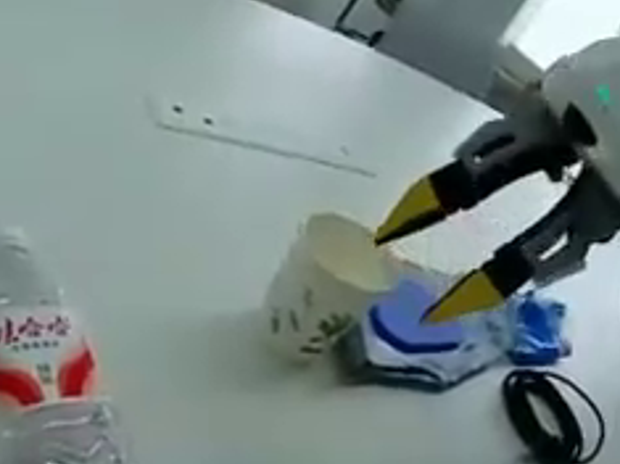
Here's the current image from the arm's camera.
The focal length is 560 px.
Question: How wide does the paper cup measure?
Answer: I'd say 0.055 m.

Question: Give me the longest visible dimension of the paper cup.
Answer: Approximately 0.090 m.

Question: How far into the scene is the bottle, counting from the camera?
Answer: It's 0.192 m away.

